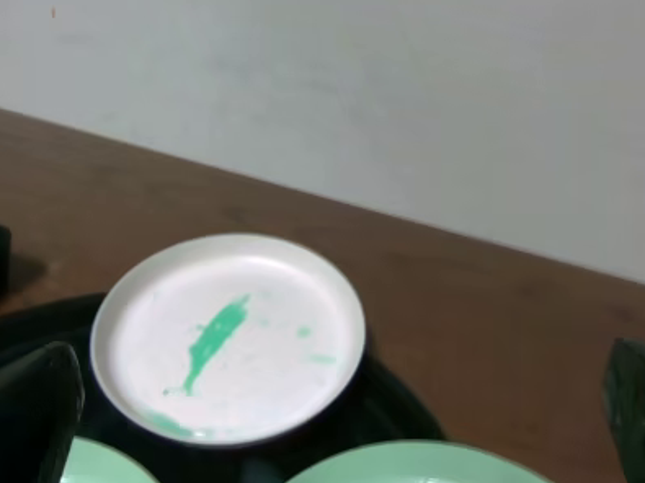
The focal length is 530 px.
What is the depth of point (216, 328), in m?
0.378
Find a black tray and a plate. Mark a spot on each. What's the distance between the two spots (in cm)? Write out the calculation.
Black tray: pixel (378, 413), depth ≈ 34.0 cm
Plate: pixel (229, 338), depth ≈ 37.2 cm
Offset across the image ≈ 10.9 cm
Depth offset = 37.2 − 34.0 = 3.2 cm
Total distance = √(offset across the image² + depth offset²) = √(10.9² + 3.2²) = 11.4 cm
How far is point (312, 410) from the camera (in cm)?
32.2
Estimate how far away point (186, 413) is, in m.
0.323
